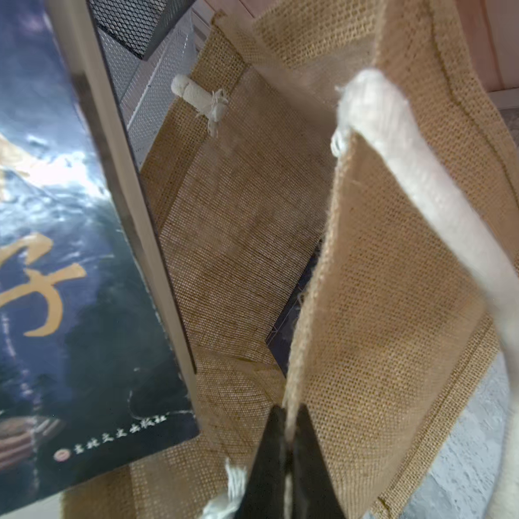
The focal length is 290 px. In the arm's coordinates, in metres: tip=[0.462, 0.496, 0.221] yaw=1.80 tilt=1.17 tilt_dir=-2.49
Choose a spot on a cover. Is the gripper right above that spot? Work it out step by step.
Cover: pixel (40, 392)
Going straight down, the gripper lands at: (477, 433)
Error right in the picture ≈ -0.059 m
Error up in the picture ≈ 0.007 m
Picture right, in the arm's axes = (cos(yaw), sin(yaw)) = (cos(1.80), sin(1.80)) = (-0.227, 0.974)
Picture up, in the arm's axes = (-sin(yaw), cos(yaw)) = (-0.974, -0.227)
Move = error right × picture right + error up × picture up = -0.059 × (-0.227, 0.974) + 0.007 × (-0.974, -0.227) = (0.007, -0.059) m
New position = tip + move = (0.462, 0.496) + (0.007, -0.059) = (0.469, 0.437) m
Distance to move = √(0.007² + (-0.059)²) = 0.059 m
Lined up (within 0.02 m)? 0.059 ≥ 0.02, so no
